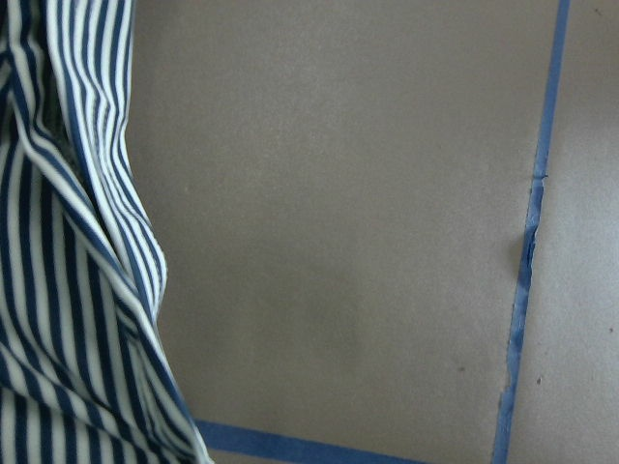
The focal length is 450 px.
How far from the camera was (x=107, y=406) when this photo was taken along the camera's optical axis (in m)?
0.159

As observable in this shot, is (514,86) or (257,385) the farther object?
(514,86)

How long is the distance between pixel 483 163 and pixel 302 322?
0.479 ft

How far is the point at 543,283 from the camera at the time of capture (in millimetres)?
269

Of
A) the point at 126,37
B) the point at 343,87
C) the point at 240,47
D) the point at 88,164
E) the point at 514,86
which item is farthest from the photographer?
the point at 514,86

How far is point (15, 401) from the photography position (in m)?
0.152

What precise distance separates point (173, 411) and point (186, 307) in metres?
0.041

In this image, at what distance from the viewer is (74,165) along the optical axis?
15.6cm

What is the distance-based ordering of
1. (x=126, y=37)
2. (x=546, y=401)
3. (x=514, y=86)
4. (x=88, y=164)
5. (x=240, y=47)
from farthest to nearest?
(x=514, y=86) > (x=546, y=401) > (x=240, y=47) > (x=126, y=37) > (x=88, y=164)

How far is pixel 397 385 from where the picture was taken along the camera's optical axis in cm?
21.9

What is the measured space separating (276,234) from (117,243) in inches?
2.76

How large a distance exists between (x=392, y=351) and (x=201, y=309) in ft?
0.315

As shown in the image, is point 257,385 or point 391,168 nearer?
point 257,385

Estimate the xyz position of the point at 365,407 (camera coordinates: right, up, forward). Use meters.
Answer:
(0.026, -0.083, 0.210)

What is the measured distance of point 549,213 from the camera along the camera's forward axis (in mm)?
280

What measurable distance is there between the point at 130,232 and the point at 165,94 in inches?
2.59

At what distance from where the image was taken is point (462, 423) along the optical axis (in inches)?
9.09

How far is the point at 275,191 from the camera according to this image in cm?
20.8

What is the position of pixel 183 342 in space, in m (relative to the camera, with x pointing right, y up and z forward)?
(-0.052, -0.046, 0.182)

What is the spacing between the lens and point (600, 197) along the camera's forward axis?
303mm

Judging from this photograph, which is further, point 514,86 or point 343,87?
point 514,86

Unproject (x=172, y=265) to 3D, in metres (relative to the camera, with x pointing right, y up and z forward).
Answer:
(-0.057, -0.014, 0.185)

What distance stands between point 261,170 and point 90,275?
0.279 ft
